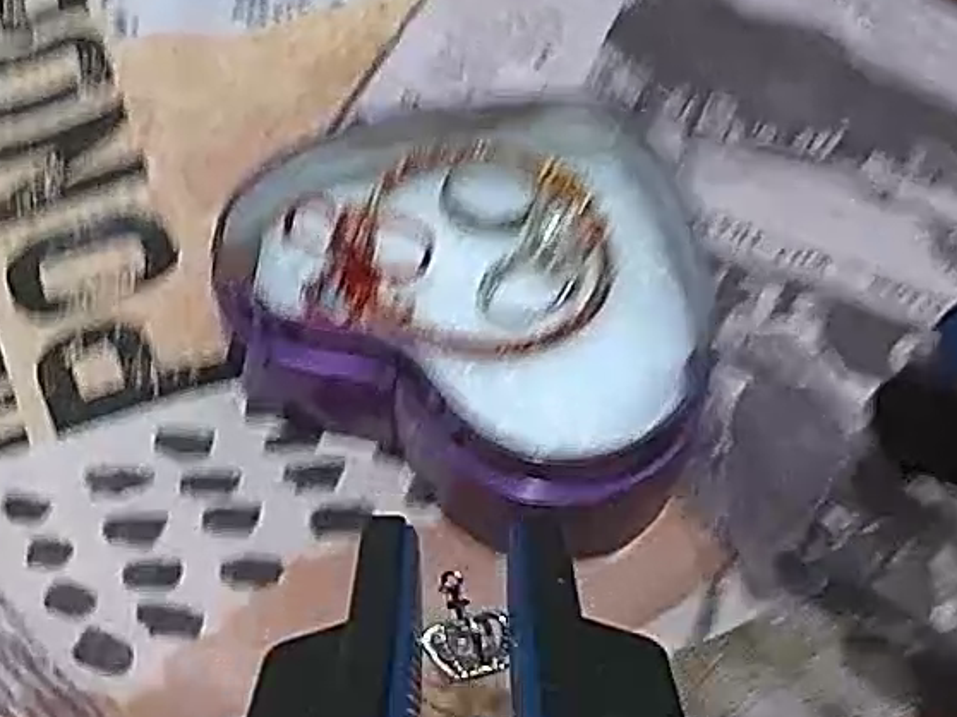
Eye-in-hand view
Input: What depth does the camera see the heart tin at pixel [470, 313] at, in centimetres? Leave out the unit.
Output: 20.8
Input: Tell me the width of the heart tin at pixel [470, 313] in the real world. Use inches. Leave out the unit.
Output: 3.9
